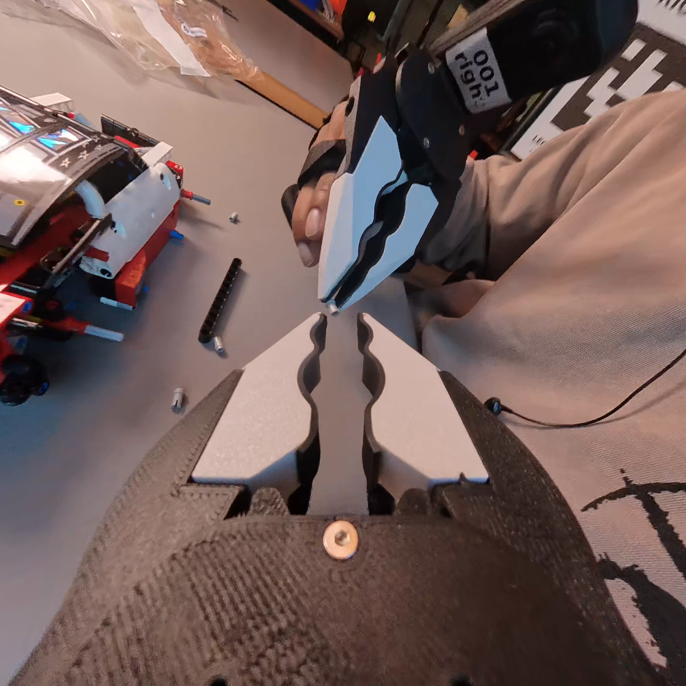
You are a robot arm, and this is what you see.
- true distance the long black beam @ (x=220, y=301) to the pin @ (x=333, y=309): 98mm.
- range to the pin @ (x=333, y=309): 154mm.
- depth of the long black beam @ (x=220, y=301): 207mm.
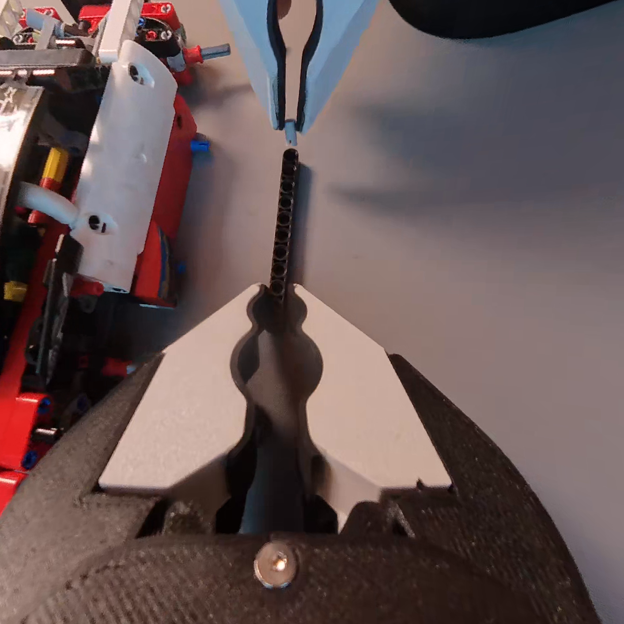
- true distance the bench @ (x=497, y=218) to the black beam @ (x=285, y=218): 91mm.
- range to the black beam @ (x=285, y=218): 163mm.
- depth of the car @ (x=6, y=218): 95mm.
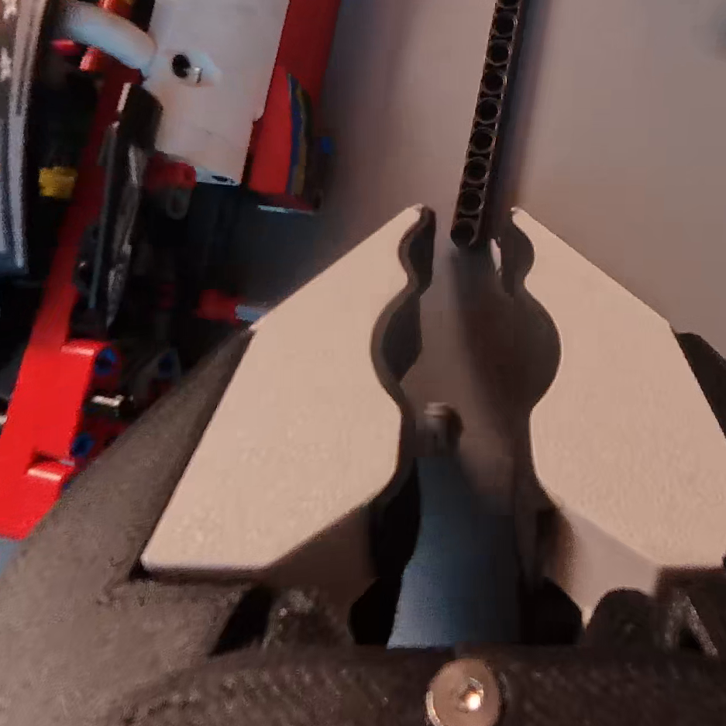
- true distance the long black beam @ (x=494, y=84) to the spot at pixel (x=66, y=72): 98mm.
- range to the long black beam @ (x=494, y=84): 150mm.
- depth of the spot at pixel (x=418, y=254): 120mm.
